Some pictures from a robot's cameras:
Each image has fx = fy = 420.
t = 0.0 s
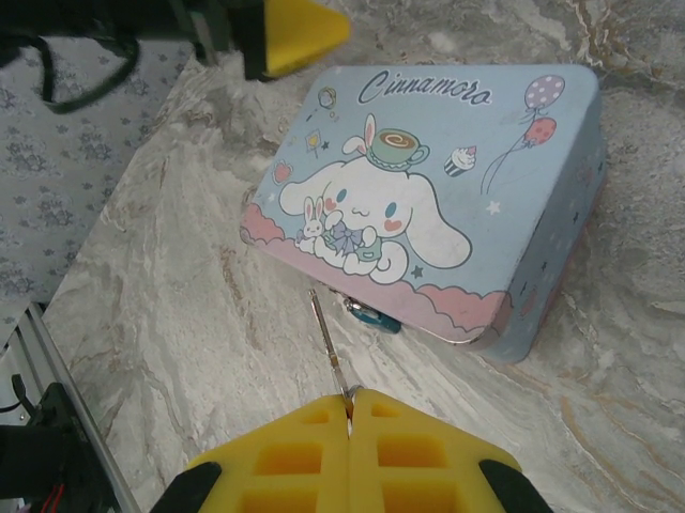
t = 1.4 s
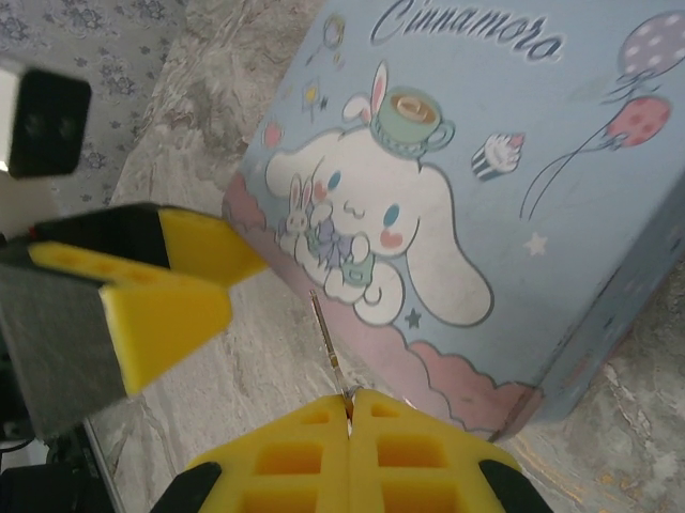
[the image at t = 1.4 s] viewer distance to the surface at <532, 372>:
0.104 metres
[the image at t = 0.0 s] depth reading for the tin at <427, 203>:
0.191 metres
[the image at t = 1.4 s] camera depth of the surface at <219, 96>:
0.425 metres
